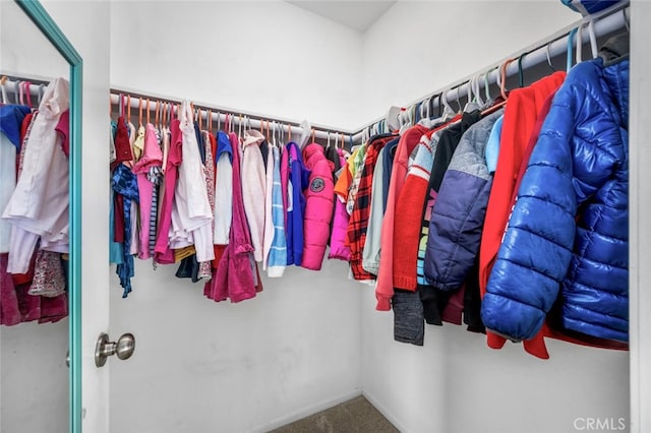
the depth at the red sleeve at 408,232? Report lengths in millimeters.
771
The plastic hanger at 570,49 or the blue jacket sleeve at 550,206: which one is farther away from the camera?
plastic hanger
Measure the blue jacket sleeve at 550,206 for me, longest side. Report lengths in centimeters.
49.6
